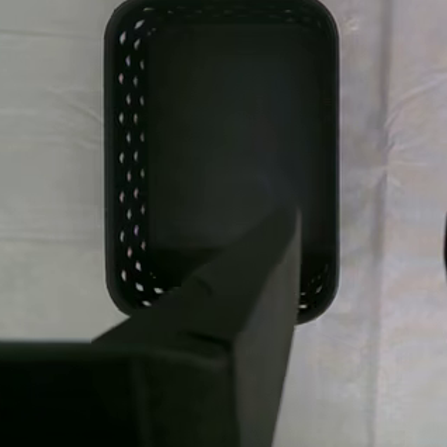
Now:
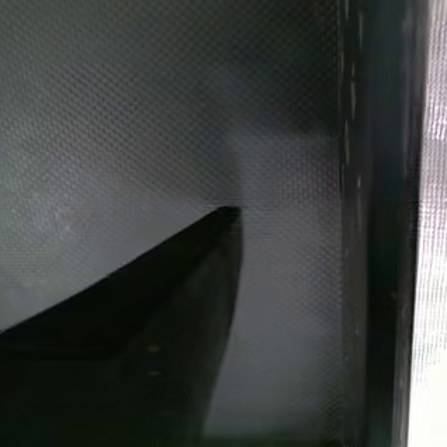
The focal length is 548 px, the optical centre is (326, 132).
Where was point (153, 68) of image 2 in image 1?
[271, 107]
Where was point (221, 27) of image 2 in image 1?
[292, 95]
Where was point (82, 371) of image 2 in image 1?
on the gripper
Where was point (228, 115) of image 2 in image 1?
[291, 122]
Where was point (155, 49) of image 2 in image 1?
[272, 101]
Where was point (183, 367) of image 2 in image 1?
on the gripper
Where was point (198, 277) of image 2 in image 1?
on the gripper
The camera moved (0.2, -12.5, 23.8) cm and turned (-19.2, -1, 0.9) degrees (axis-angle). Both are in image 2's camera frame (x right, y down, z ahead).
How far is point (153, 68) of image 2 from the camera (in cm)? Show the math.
Match in image 1: (271, 107)
Lens distortion: small
Corrected for the turn = (271, 107) rotated by (19.2, 1, -0.9) degrees = (275, -86)
Disparity in y = -86 − 68 = -154 px
Pixels from centre = -86 − 132 = -218 px
Depth = (focal length × move down − pixels from centre × move ahead) ÷ disparity = (548 × (-12.5) − (-218) × 23.8) ÷ (-154) = (-6850 − (-5188.4)) ÷ (-154) = -1661.6 ÷ (-154) = 10.8 cm
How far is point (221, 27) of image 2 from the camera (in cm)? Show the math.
Match in image 1: (292, 95)
Lens distortion: small
Corrected for the turn = (292, 95) rotated by (19.2, 1, -0.9) degrees = (297, -101)
Disparity in y = -101 − 27 = -128 px
Pixels from centre = -101 − 132 = -233 px
Depth = (focal length × move down − pixels from centre × move ahead) ÷ disparity = (548 × (-12.5) − (-233) × 23.8) ÷ (-128) = (-6850 − (-5545.4)) ÷ (-128) = -1304.6 ÷ (-128) = 10.2 cm
